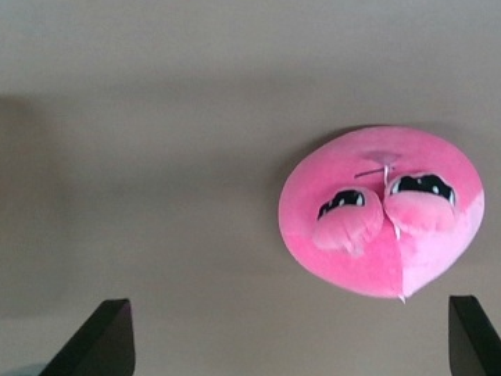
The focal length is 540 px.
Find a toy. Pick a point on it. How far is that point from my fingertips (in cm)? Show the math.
Where the fingertips would meet: pixel (291, 307), depth ~ 16.4 cm
Toy: pixel (383, 207), depth ~ 40.5 cm
Ahead = object depth - fingertip depth = 40.5 - 16.4 = 24.1 cm
Right of the fingertips ~ 5.4 cm
Down from the fingertips ~ 1.2 cm
Distance = sqrt(ahead**2 + right**2 + down**2) = sqrt(24.1**2 + 5.4**2 + 1.2**2) = 24.7 cm
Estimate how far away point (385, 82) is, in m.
0.555
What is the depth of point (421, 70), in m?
0.552
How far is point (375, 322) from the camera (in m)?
0.605
